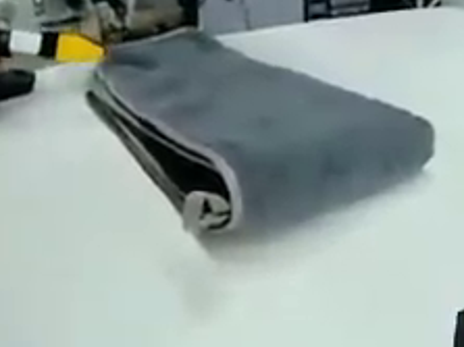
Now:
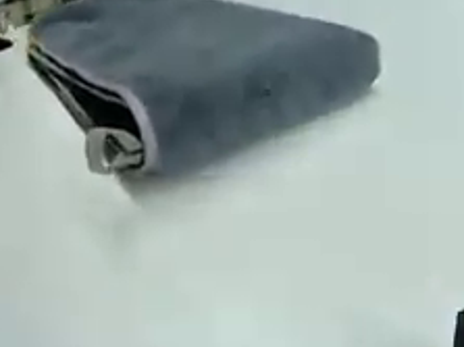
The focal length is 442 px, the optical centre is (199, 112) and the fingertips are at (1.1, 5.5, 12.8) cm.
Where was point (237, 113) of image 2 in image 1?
[314, 186]
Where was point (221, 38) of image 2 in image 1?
[289, 108]
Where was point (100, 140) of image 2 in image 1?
[198, 203]
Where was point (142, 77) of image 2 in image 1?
[229, 144]
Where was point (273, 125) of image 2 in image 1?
[341, 198]
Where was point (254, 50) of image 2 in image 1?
[326, 127]
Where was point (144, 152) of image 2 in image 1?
[230, 215]
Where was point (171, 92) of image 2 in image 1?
[259, 162]
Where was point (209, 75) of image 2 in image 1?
[286, 147]
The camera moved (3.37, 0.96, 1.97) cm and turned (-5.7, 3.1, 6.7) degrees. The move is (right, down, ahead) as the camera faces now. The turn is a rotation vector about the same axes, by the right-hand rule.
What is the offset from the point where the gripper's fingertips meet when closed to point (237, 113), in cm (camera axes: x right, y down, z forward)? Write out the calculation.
In image 1: (314, 186)
Lens distortion: small
With the camera's turn undone = (314, 186) rotated by (5.7, -3.1, -6.7) degrees = (293, 129)
Parallax in x = 293 - 237 = 56 px
Pixels from centre = 293 - 199 = 94 px
Depth = (focal length * move right - pixels from centre * move ahead) / parallax = (442 * 3.37 - 94 * 1.97) / 56 = (1489.54 - 185.18) / 56 = 1304.36 / 56 = 23.3 cm
Right of the camera = (x - centre x) * depth / focal length = (237 - 199) * 23.3 / 442 = 2.0 cm
Down from the camera = (y - centre y) * depth / focal length = (113 - 112) * 23.3 / 442 = 0.1 cm
From the fingertips = (right, down, depth) - fingertips = (2.0, 0.1, 23.3) - (1.1, 5.5, 12.8) = (0.9, -5.4, 10.5) cm
Between the fingers? no
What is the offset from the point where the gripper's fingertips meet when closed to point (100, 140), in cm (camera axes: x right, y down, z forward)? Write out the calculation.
In image 1: (198, 203)
Lens distortion: small
With the camera's turn undone = (198, 203) rotated by (5.7, -3.1, -6.7) degrees = (182, 159)
Parallax in x = 182 - 100 = 82 px
Pixels from centre = 182 - 199 = -17 px
Depth = (focal length * move right - pixels from centre * move ahead) / parallax = (442 * 3.37 - (-17) * 1.97) / 82 = (1489.54 - (-33.49)) / 82 = 1523.03 / 82 = 18.6 cm
Right of the camera = (x - centre x) * depth / focal length = (100 - 199) * 18.6 / 442 = -4.2 cm
Down from the camera = (y - centre y) * depth / focal length = (140 - 112) * 18.6 / 442 = 1.2 cm
From the fingertips = (right, down, depth) - fingertips = (-4.2, 1.2, 18.6) - (1.1, 5.5, 12.8) = (-5.3, -4.3, 5.8) cm
Between the fingers? no
